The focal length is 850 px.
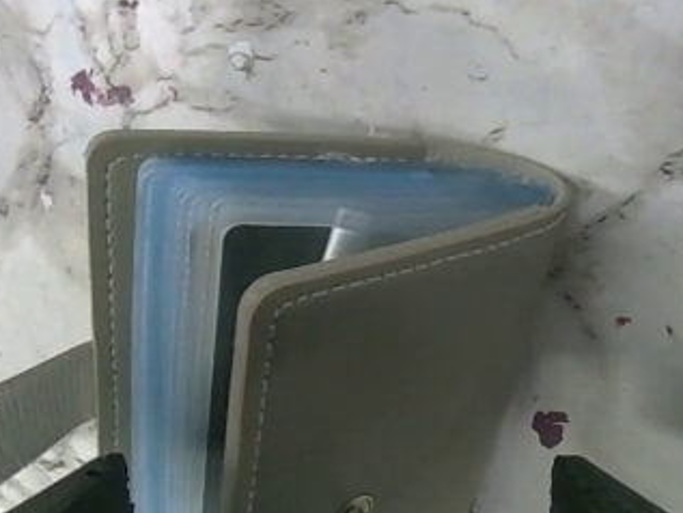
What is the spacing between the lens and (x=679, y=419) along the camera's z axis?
0.502 ft

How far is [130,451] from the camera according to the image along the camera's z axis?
159 millimetres

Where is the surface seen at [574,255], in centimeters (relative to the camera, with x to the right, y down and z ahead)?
(4.3, 0.0, 15.8)

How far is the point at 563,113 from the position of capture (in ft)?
0.496

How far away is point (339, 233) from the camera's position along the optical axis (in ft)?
0.427

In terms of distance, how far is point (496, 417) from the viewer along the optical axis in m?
0.163

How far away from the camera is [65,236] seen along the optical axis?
0.265 meters

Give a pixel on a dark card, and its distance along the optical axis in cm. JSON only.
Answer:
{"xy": [272, 246], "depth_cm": 13.1}

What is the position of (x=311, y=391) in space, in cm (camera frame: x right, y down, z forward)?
(-0.4, 1.9, 11.6)

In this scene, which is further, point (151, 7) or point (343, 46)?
point (151, 7)

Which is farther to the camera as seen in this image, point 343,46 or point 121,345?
point 343,46

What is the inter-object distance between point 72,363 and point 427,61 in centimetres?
8.8

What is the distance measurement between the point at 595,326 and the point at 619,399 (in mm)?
15

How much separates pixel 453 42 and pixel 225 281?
65 mm

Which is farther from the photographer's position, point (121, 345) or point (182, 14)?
point (182, 14)

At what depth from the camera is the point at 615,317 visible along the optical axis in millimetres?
156

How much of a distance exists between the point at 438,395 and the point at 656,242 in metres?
0.047

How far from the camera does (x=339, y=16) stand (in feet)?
0.577
